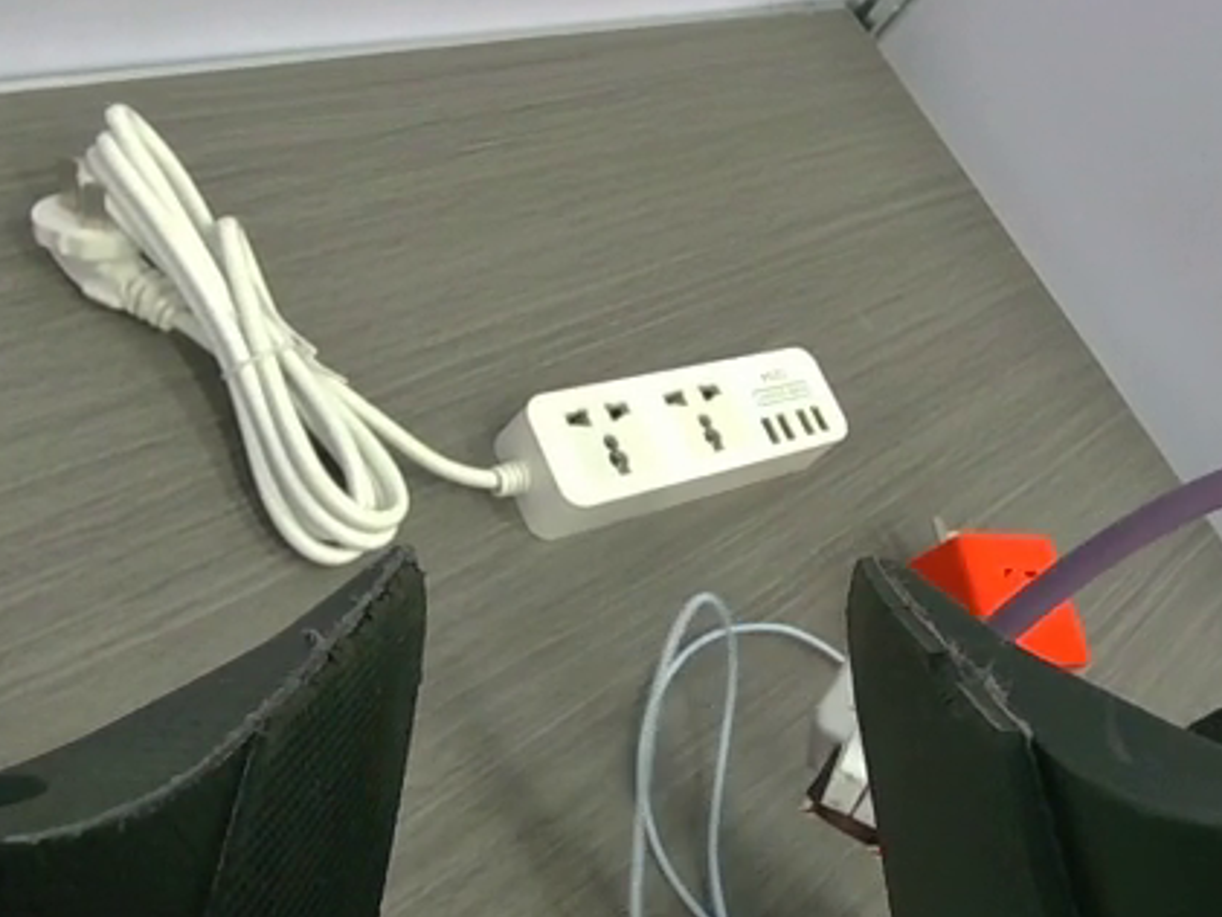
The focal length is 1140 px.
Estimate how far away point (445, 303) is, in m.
0.473
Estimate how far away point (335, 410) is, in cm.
39.2
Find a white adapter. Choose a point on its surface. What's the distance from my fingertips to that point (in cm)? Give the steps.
Where the fingertips would meet: at (644, 575), depth ≈ 14.9 cm
White adapter: at (613, 451), depth ≈ 44.5 cm
Ahead = object depth - fingertip depth = 44.5 - 14.9 = 29.6 cm
Right of the fingertips ≈ -1.9 cm
Down from the fingertips ≈ -1.2 cm
Total distance = sqrt(ahead^2 + right^2 + down^2) = sqrt(29.6^2 + (-1.9)^2 + (-1.2)^2) = 29.7 cm
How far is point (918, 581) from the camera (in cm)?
13.3
